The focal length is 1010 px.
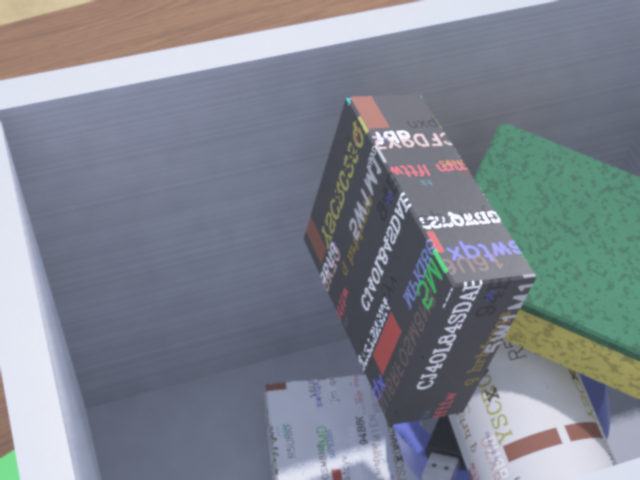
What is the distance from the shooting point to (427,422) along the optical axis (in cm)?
51.5

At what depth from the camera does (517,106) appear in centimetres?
42.6

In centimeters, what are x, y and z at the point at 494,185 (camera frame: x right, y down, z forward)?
(6.5, -2.0, 37.5)

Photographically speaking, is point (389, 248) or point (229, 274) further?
point (229, 274)

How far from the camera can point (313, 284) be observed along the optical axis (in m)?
0.486

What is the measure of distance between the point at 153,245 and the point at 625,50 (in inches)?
8.34

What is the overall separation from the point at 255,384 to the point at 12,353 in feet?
0.821

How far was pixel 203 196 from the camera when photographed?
1.329 feet

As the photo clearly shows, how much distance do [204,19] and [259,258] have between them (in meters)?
0.290

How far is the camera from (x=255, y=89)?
0.366 m

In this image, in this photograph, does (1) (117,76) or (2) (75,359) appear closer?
(1) (117,76)

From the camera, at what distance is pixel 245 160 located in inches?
15.59

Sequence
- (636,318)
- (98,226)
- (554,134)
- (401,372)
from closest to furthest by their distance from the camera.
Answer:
(401,372), (636,318), (98,226), (554,134)

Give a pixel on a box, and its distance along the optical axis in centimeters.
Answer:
[413,258], 31.1 centimeters

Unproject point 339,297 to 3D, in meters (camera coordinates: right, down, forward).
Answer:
(0.007, 0.021, 0.365)

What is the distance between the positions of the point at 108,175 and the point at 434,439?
17.1cm

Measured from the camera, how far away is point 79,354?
1.534 feet

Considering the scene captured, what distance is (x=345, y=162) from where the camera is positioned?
351 mm
